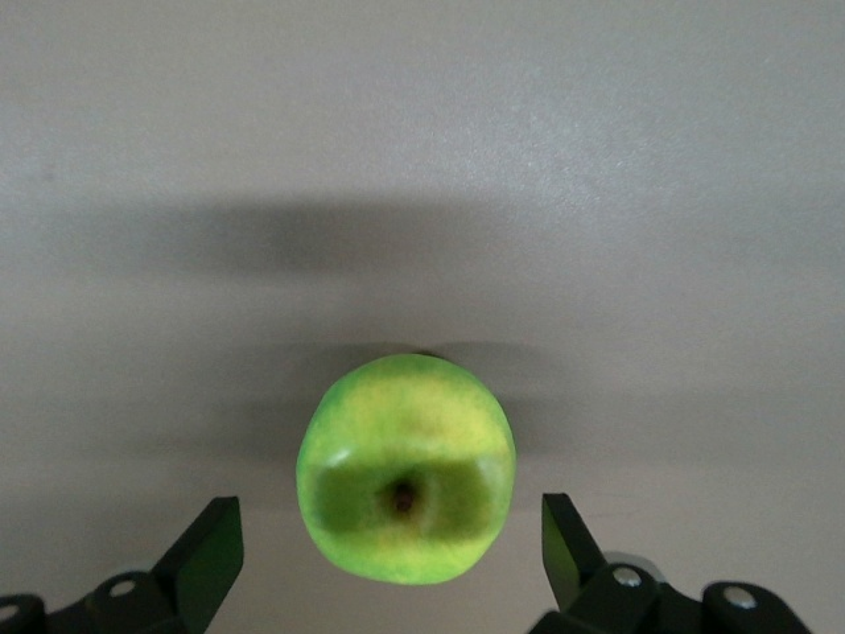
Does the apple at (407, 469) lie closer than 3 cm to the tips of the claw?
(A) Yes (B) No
A
